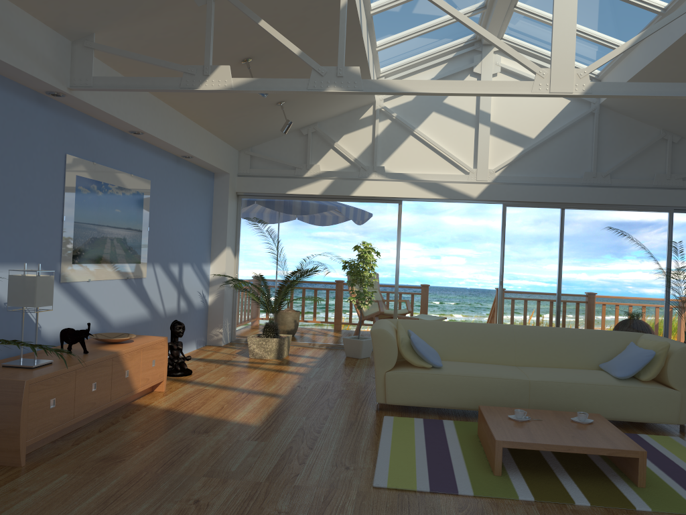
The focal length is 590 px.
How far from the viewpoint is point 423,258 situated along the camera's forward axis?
559 inches

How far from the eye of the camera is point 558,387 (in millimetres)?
4432

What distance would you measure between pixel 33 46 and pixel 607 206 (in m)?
6.45

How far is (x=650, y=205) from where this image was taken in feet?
24.0

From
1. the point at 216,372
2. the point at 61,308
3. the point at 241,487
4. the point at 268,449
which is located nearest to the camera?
the point at 241,487

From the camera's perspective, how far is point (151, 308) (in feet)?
19.3

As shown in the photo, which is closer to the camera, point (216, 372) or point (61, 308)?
point (61, 308)

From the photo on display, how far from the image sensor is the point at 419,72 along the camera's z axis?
7.72 m

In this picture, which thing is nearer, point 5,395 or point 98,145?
point 5,395

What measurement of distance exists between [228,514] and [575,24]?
11.0 feet

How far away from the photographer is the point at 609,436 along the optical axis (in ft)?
11.3

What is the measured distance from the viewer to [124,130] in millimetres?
5136

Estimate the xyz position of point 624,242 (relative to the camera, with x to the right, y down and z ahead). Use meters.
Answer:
(3.51, -0.19, 7.40)

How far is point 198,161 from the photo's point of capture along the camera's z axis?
672cm

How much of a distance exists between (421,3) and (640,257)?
4.11 m

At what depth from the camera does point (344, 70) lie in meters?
3.79

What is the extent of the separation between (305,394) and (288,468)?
1.79m

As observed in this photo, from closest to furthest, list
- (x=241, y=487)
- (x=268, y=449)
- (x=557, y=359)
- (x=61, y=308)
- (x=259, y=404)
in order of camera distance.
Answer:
(x=241, y=487)
(x=268, y=449)
(x=61, y=308)
(x=259, y=404)
(x=557, y=359)

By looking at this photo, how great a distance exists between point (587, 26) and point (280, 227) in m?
4.32

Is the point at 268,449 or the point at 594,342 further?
the point at 594,342

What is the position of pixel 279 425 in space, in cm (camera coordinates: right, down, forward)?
(-44, 117, 413)

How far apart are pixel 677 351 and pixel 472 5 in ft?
13.8

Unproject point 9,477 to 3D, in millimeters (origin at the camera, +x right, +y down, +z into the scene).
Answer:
(-1677, 1107, 2989)
